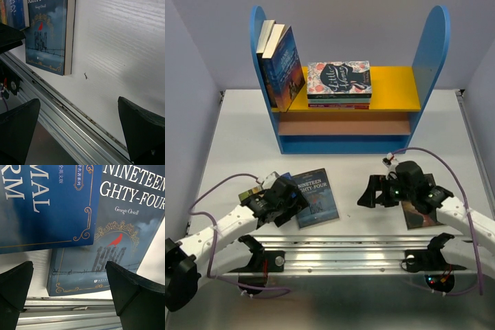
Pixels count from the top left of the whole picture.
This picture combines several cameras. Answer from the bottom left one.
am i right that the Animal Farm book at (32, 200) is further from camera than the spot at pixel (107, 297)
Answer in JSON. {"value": false}
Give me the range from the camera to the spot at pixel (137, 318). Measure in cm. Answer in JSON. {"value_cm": 8.1}
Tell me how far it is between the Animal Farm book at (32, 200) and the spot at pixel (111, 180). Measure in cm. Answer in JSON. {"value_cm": 7.4}
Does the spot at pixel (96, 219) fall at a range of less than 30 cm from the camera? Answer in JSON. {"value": true}
